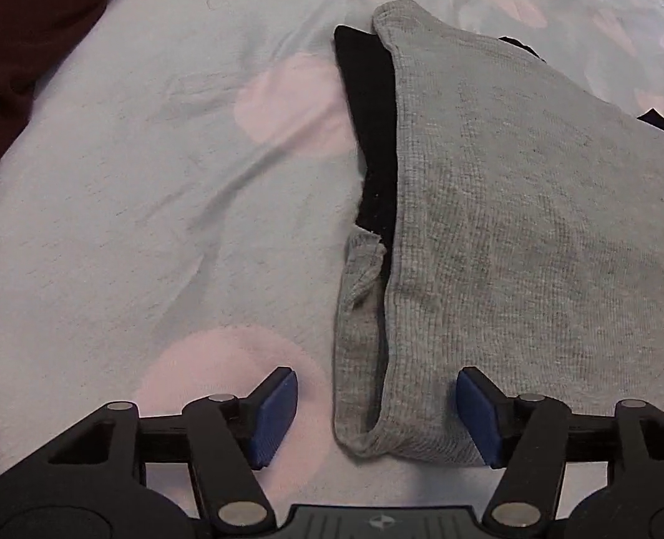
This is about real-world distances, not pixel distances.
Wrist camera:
* **est. distance the point at (613,107) to the point at (633,281):** 15.8 cm
* **measured depth of the point at (70,20):** 19.2 cm
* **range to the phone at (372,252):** can't see any phone
* **the spotted bedspread at (179,174) depth estimate:** 18.3 cm
